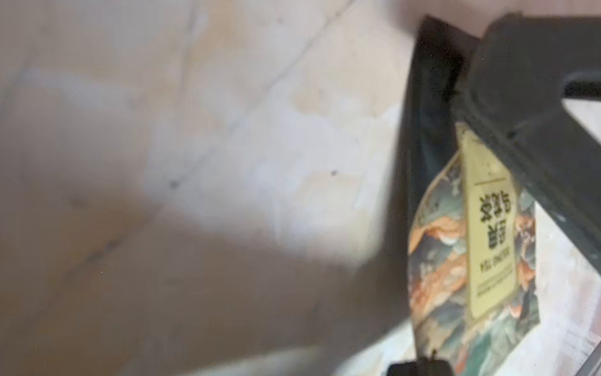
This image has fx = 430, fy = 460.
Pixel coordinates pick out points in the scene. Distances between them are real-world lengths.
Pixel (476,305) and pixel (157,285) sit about 0.08 meters from each other.
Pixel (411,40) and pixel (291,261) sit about 0.05 meters from each other.
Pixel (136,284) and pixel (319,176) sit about 0.03 meters from each other.
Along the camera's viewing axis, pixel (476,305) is 0.11 meters out.
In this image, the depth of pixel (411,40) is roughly 0.08 meters.
